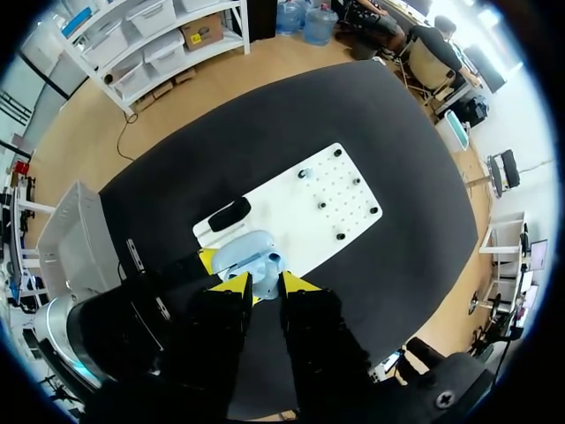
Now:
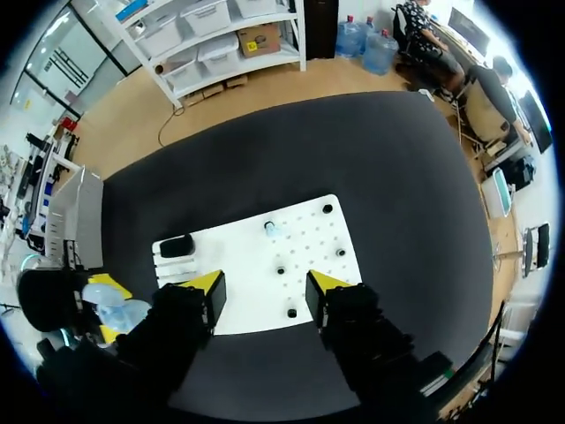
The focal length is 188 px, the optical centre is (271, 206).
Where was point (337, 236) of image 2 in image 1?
[350, 171]
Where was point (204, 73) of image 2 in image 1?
[152, 74]
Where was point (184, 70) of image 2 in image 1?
[132, 74]
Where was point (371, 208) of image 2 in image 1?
[363, 148]
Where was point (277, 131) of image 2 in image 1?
[278, 103]
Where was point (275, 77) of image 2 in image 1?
[222, 64]
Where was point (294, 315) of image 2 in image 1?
[343, 237]
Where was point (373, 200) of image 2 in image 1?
[363, 143]
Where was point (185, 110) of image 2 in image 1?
[138, 116]
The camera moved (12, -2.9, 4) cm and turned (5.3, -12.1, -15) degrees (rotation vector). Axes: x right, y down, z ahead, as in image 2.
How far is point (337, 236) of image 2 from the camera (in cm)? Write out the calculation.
Match in image 1: (350, 171)
Lens distortion: too large to triangulate
Depth by eye ≈ 23.2 cm
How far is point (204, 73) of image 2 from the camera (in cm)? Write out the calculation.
Match in image 1: (152, 74)
Lens distortion: too large to triangulate
Depth by eye ≈ 115.2 cm
